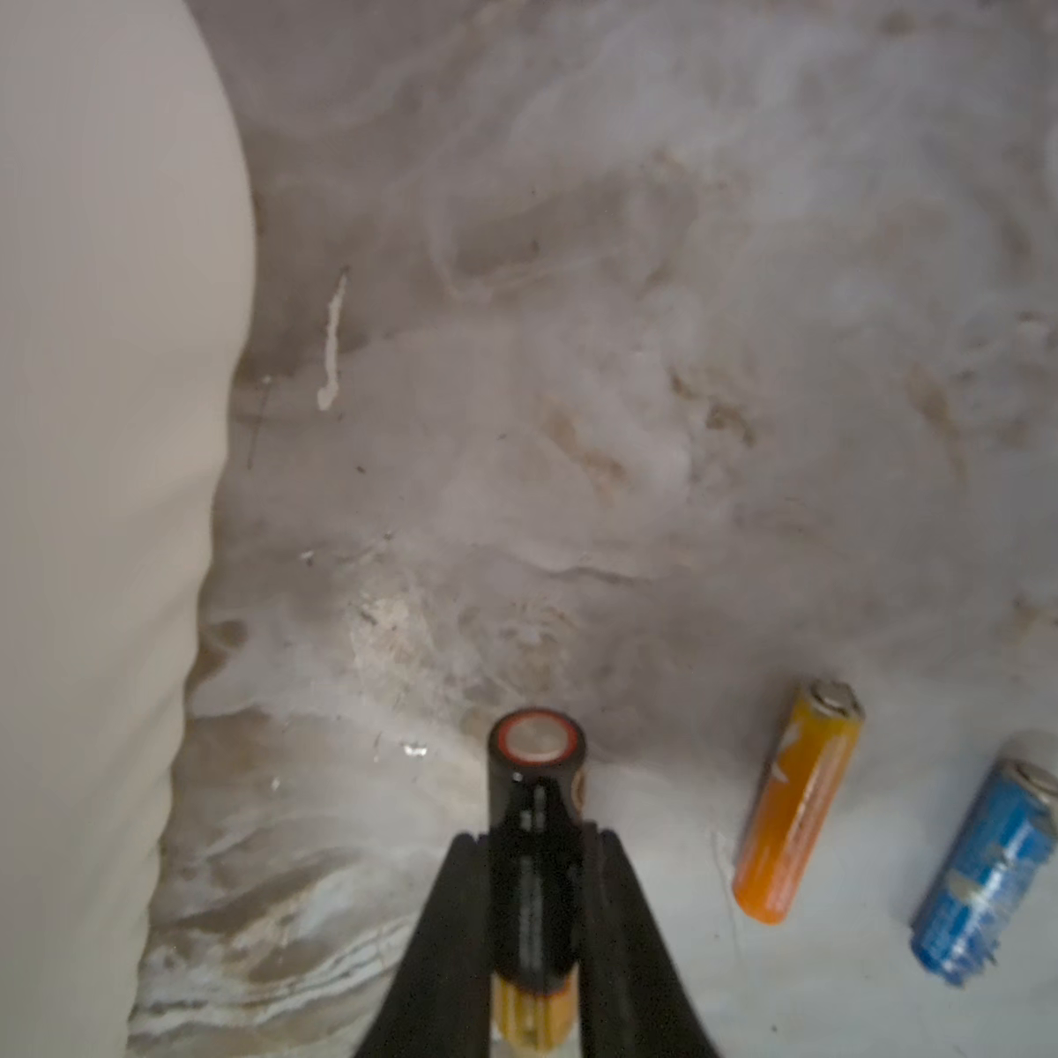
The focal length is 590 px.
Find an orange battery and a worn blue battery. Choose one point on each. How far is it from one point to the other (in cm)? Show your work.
Orange battery: at (817, 743), depth ≈ 9.7 cm
Worn blue battery: at (1011, 828), depth ≈ 10.2 cm
Difference in the image plane ≈ 3.9 cm
Depth difference = 10.2 − 9.7 = 0.5 cm
Distance = √(difference in the image plane² + depth difference²) = √(3.9² + 0.5²) = 3.9 cm
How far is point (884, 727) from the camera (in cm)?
10.6
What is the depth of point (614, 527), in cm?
9.6
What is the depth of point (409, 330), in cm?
8.7
